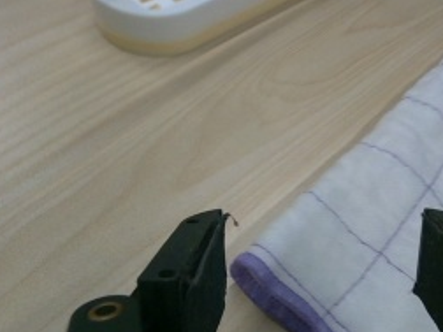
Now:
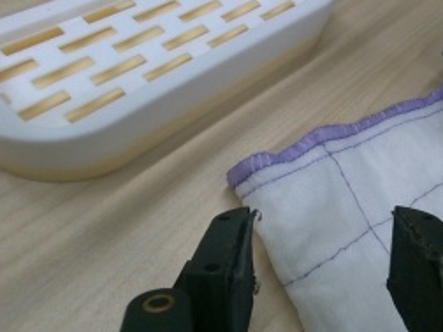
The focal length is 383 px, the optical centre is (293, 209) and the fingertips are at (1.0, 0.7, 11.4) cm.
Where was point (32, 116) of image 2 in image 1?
[148, 0]
